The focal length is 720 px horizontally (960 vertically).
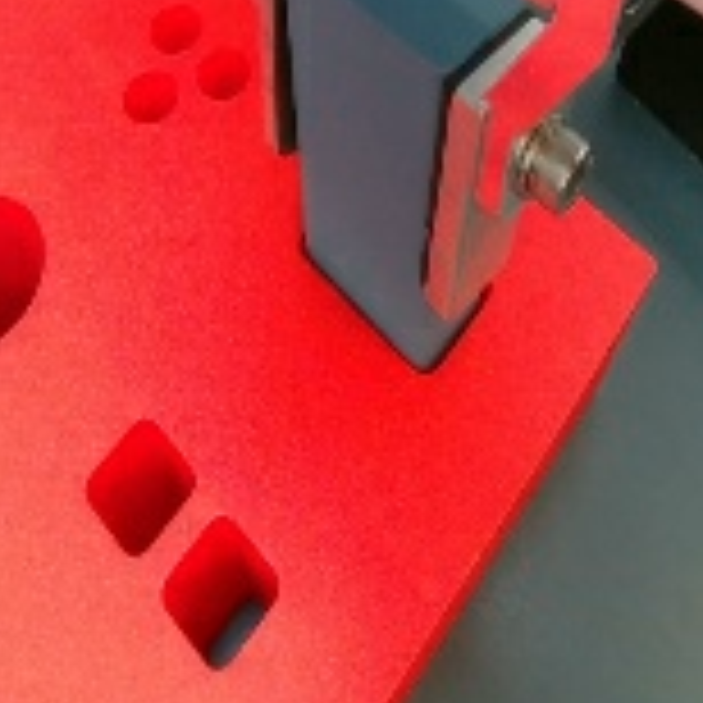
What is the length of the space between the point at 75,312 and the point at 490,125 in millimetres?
104

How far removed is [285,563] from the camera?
144 mm

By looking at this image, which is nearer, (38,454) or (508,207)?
(508,207)

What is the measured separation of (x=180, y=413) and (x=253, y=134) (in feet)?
0.201

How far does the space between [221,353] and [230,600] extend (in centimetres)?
4.8

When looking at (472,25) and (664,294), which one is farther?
(664,294)

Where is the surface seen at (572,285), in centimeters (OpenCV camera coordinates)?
(5.2, -1.2, 16.9)

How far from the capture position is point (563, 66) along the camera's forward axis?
99 mm

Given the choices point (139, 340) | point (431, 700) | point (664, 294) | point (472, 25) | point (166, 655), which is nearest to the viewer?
point (472, 25)

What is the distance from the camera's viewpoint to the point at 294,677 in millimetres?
136

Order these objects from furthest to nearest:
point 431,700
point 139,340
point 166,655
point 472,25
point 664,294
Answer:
1. point 664,294
2. point 431,700
3. point 139,340
4. point 166,655
5. point 472,25

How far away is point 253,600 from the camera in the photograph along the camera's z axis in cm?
18.1

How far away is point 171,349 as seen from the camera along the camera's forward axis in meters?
0.161

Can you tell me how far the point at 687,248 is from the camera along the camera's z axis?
234 millimetres

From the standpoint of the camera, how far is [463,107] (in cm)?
10.7

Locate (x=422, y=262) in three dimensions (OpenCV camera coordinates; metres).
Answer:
(0.013, -0.013, 0.137)

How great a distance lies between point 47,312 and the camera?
165 millimetres

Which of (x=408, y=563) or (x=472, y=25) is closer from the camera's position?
(x=472, y=25)

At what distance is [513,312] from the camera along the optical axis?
166 millimetres

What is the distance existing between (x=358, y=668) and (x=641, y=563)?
0.097m

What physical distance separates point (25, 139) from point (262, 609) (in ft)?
0.362

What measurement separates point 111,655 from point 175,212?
0.080 m

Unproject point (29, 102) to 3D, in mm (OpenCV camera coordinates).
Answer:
(-86, -50, 188)
